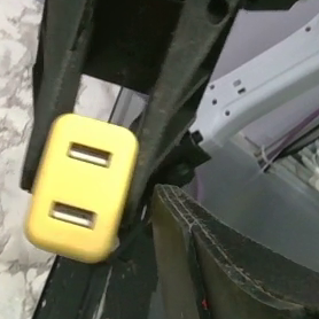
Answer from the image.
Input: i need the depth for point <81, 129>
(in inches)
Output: 5.7 in
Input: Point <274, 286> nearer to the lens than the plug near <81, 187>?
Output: Yes
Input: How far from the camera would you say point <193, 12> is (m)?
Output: 0.175 m
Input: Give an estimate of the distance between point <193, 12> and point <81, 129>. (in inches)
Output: 2.5 in
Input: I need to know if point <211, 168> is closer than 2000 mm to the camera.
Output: Yes
